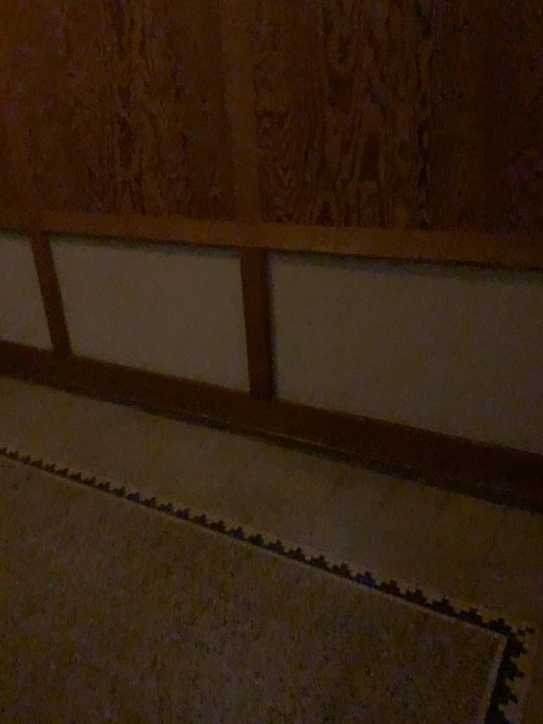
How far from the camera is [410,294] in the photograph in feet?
7.11

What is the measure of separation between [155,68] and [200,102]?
240 mm

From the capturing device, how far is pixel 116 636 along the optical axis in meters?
1.74

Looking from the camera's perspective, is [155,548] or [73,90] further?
[73,90]

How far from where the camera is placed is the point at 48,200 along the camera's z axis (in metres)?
2.94

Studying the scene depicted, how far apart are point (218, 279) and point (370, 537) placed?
4.03ft

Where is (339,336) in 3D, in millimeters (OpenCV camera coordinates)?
(273, -69, 2379)

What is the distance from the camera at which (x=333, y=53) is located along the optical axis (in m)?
1.96

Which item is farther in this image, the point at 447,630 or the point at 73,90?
the point at 73,90

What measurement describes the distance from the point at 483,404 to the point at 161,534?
124 cm

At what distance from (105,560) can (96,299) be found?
1.44 metres

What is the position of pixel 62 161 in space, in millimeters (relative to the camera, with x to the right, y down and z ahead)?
(-959, -889, 2779)

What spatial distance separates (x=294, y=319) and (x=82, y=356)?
1358 millimetres

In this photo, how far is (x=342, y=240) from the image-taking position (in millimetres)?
2199

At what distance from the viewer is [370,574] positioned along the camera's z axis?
1909 millimetres

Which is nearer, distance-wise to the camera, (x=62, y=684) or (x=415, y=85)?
(x=62, y=684)

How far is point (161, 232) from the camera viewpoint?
263 cm

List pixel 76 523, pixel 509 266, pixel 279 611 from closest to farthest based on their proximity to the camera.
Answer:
pixel 279 611, pixel 509 266, pixel 76 523

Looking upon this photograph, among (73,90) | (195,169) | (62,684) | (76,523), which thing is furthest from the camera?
(73,90)

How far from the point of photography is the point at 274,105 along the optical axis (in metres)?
2.13

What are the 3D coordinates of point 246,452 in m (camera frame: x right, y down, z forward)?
(-0.11, 0.43, 2.62)

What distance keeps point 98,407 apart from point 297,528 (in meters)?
1.39

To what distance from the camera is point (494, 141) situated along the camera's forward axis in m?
1.80
